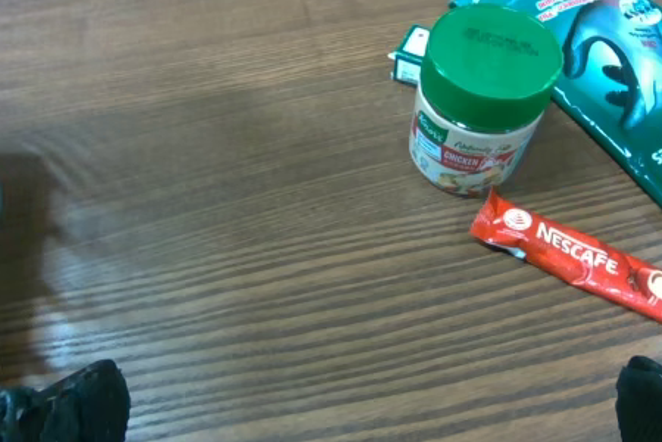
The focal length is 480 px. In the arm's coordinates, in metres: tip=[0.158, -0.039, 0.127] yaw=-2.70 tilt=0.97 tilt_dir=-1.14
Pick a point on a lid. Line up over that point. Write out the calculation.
Lid: at (493, 61)
Spot straight below the gripper: (366, 440)
Offset right in the image ≈ 0.056 m
Offset up in the image ≈ 0.156 m
Image right, in the arm's axes = (cos(yaw), sin(yaw)) = (cos(-2.70), sin(-2.70)) = (-0.904, -0.427)
Image up, in the arm's axes = (-sin(yaw), cos(yaw)) = (0.427, -0.904)
Move = offset right × image right + offset up × image up = 0.056 × (-0.904, -0.427) + 0.156 × (0.427, -0.904) = (0.016, -0.165) m
Goal = tip + move = (0.158, -0.039) + (0.016, -0.165) = (0.174, -0.204) m
Distance to move = √(0.016² + (-0.165)²) = 0.166 m
Already lined up (within 0.02 m)? 0.166 ≥ 0.02, so no
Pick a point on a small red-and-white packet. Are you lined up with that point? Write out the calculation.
Small red-and-white packet: at (587, 264)
Spot straight below the gripper: (366, 440)
Offset right in the image ≈ 0.115 m
Offset up in the image ≈ 0.084 m
Image right, in the arm's axes = (cos(yaw), sin(yaw)) = (cos(-2.70), sin(-2.70)) = (-0.904, -0.427)
Image up, in the arm's axes = (-sin(yaw), cos(yaw)) = (0.427, -0.904)
Move = offset right × image right + offset up × image up = 0.115 × (-0.904, -0.427) + 0.084 × (0.427, -0.904) = (-0.068, -0.125) m
Goal = tip + move = (0.158, -0.039) + (-0.068, -0.125) = (0.090, -0.164) m
Distance to move = √((-0.068)² + (-0.125)²) = 0.142 m
Lined up (within 0.02 m)? 0.142 ≥ 0.02, so no
